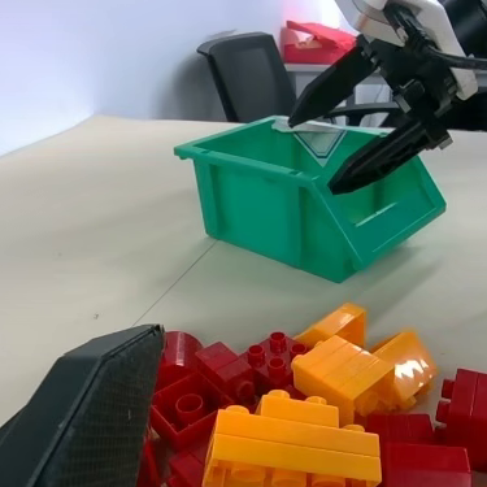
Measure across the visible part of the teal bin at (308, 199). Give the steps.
True size ≈ 19.0 cm
Edge pixels: (197, 186), (437, 216)
Size in the image = √((437 − 197)² + (216 − 186)²) = 242 px
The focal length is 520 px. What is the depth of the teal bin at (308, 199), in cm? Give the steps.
Distance = focal length × true size ÷ size in the image = 520 × 19.0 ÷ 242 = 40.8 cm
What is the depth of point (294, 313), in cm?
34.2
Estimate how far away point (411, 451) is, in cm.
19.6
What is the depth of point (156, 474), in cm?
21.8
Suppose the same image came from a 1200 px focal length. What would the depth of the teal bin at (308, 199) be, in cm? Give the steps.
Distance = focal length × true size ÷ size in the image = 1200 × 19.0 ÷ 242 = 94.2 cm
